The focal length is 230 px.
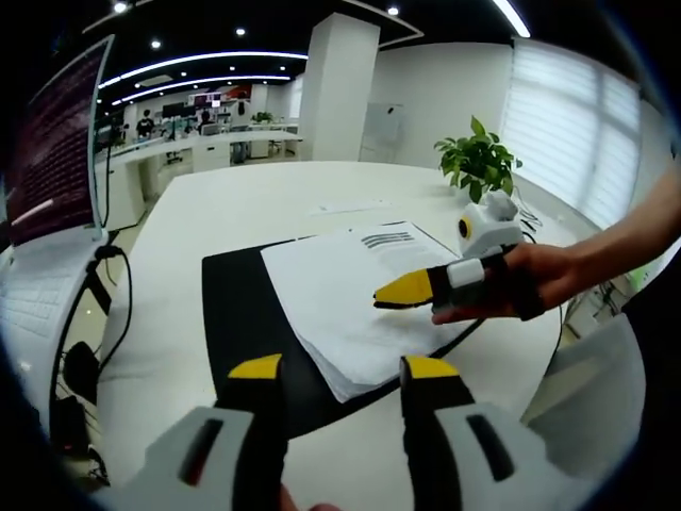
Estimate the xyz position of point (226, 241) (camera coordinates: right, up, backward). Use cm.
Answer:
(-23.2, 2.9, -40.1)

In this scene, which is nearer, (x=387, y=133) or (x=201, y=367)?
(x=201, y=367)

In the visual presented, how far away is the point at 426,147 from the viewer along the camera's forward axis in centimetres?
267.9

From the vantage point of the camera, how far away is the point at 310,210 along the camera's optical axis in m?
0.555

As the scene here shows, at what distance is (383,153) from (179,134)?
4.552m

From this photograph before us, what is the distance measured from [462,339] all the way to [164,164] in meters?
5.971

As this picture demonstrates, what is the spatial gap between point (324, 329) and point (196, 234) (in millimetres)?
351

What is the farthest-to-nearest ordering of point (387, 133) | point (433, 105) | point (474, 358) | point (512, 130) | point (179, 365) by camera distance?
1. point (387, 133)
2. point (433, 105)
3. point (512, 130)
4. point (474, 358)
5. point (179, 365)

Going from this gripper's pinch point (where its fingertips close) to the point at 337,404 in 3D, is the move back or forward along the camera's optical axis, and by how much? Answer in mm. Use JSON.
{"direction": "forward", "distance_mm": 76}

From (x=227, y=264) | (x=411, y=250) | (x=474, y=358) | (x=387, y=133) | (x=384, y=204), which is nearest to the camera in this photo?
(x=474, y=358)

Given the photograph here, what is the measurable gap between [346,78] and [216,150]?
71.82 inches

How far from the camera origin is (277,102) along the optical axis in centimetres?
601.6

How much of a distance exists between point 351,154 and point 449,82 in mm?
1800

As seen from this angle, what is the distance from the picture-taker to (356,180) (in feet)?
2.792

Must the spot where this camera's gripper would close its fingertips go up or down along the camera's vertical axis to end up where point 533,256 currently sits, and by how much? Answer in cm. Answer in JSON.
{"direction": "up", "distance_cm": 5.8}

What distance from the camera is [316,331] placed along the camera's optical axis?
0.263 meters

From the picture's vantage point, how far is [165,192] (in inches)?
23.56

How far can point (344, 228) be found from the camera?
0.494 meters

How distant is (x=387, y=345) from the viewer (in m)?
0.253

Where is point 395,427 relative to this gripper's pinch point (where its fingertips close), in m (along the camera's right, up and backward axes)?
(0.049, -0.114, -0.057)

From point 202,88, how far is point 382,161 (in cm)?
596.0

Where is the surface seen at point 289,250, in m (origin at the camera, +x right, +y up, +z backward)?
(-0.096, 0.009, -0.396)

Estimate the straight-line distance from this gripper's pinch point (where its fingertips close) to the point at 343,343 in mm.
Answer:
144

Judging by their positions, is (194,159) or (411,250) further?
(194,159)

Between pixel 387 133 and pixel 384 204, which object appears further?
pixel 387 133

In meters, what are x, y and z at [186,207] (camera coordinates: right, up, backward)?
(-0.442, 0.138, -0.511)

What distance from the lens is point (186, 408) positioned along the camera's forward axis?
148 millimetres
